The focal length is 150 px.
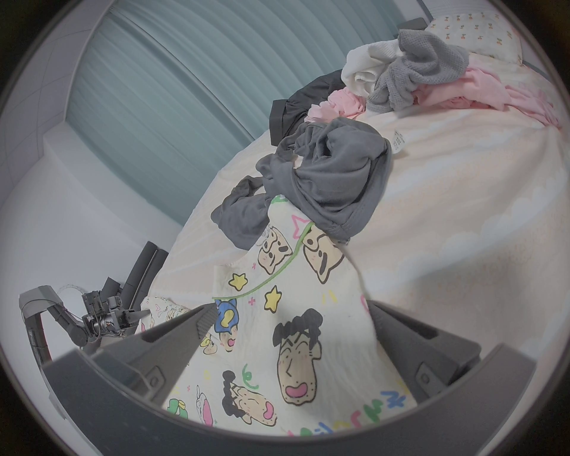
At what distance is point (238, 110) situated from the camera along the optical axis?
1.01 metres

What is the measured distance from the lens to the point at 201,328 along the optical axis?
7.2 centimetres

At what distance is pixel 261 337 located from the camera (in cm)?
10.8

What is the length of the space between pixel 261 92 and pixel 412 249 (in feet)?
4.47

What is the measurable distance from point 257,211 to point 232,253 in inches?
3.47

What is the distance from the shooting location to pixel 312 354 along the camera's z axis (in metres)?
0.07

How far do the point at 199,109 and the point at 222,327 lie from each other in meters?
1.54

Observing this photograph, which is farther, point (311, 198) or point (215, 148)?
point (215, 148)

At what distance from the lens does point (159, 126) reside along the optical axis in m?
1.03

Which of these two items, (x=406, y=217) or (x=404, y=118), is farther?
(x=404, y=118)

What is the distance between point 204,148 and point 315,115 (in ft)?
4.66

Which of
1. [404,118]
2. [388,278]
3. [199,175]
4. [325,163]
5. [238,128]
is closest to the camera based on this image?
[388,278]

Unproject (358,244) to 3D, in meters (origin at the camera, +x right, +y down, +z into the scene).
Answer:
(0.057, 0.013, 0.111)

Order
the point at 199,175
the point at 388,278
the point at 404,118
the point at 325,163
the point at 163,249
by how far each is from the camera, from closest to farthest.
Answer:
the point at 388,278, the point at 325,163, the point at 404,118, the point at 199,175, the point at 163,249

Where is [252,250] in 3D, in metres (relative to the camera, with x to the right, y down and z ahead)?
(-0.036, 0.025, 0.174)

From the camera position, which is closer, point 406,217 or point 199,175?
point 406,217

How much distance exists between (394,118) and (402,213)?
0.18m

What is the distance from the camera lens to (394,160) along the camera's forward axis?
0.12m

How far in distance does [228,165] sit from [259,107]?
54.0cm

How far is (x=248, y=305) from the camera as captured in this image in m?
0.14

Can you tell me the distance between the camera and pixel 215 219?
35.1 cm

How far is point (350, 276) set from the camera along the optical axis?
0.08 metres

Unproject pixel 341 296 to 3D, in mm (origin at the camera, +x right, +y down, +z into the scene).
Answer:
(34, 40, 83)
